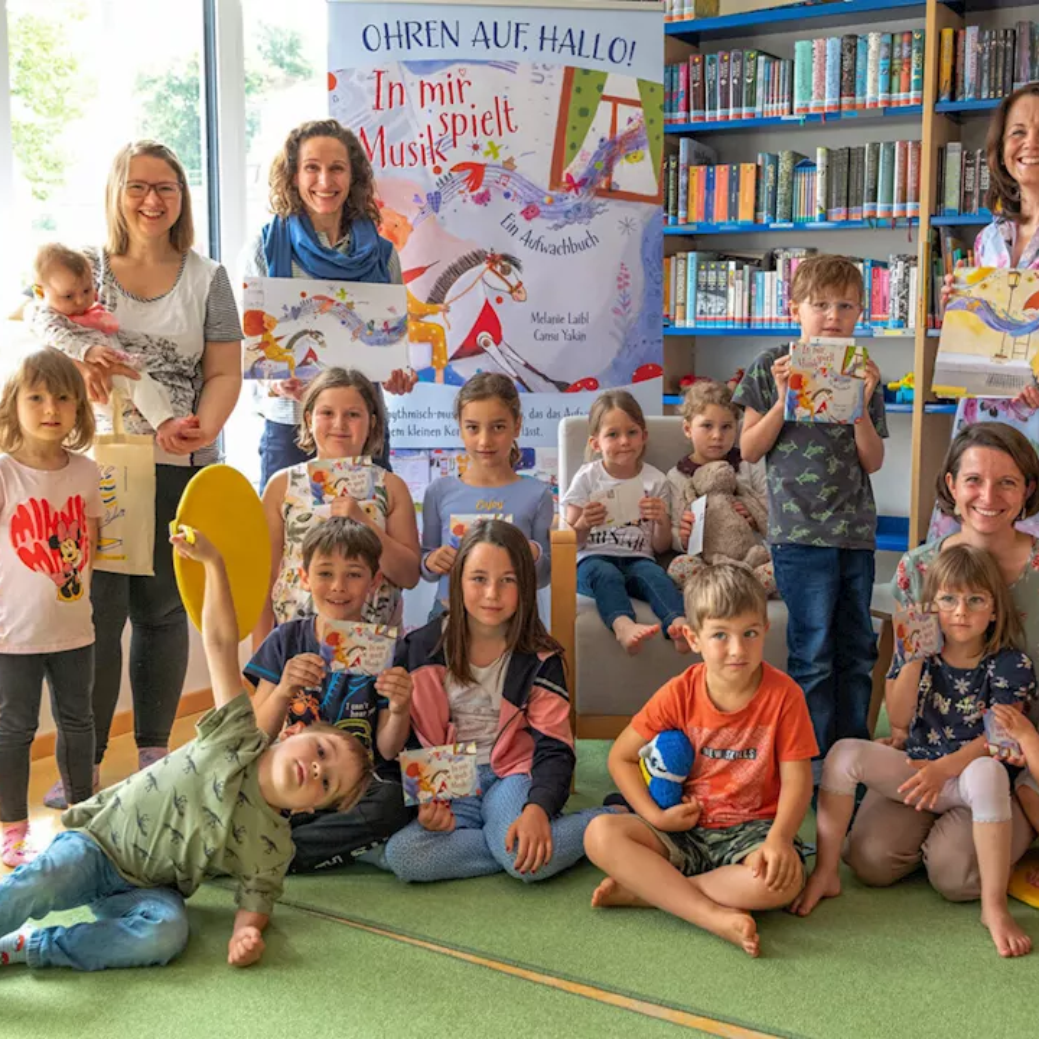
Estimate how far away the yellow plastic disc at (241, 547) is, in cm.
270.5
